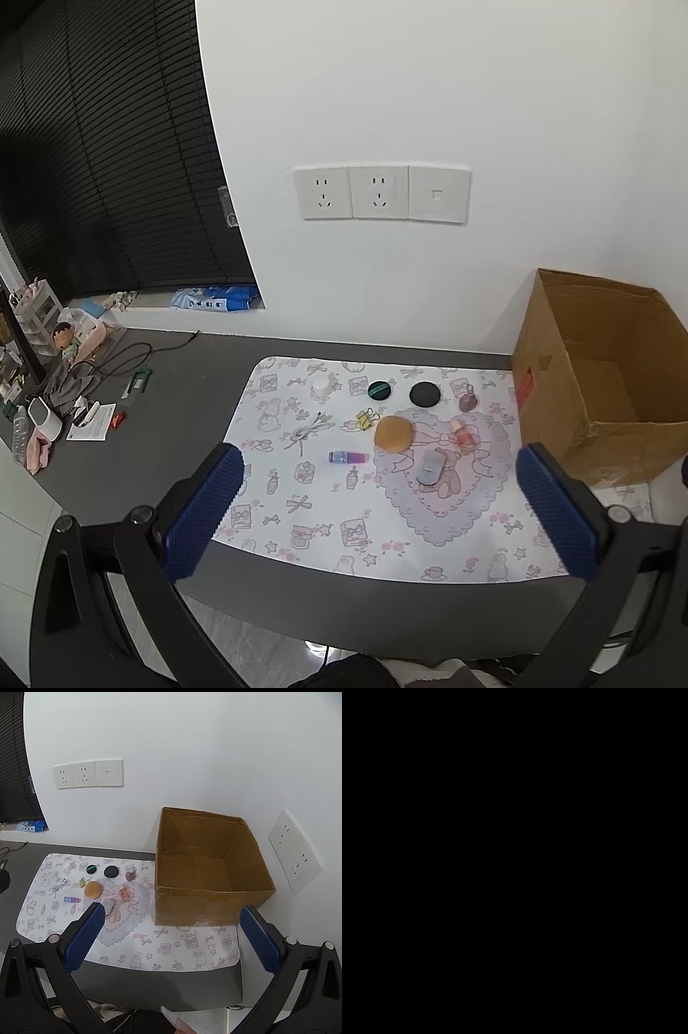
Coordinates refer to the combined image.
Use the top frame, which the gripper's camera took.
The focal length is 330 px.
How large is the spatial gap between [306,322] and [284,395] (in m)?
0.158

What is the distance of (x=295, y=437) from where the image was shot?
54.0 cm

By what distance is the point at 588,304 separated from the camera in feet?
1.483

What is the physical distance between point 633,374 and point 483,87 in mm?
578

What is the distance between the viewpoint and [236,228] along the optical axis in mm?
570

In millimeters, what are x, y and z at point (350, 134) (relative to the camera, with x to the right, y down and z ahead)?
(1, -282, 375)

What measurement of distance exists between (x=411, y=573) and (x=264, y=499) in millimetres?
251

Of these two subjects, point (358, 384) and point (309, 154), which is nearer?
point (309, 154)

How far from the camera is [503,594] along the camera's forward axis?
0.309 meters

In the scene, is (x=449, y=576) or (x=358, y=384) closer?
(x=449, y=576)

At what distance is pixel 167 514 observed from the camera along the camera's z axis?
0.069 meters

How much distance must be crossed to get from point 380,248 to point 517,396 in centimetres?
35.2

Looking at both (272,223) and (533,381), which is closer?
(533,381)

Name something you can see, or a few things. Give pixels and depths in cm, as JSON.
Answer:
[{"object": "mat", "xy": [289, 508], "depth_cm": 45.4}, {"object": "orange puff", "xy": [394, 433], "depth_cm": 50.4}]

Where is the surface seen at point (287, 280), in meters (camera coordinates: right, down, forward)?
(-0.106, -0.118, 0.591)

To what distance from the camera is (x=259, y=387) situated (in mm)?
629

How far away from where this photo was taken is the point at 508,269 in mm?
465

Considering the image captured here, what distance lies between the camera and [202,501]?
81 millimetres
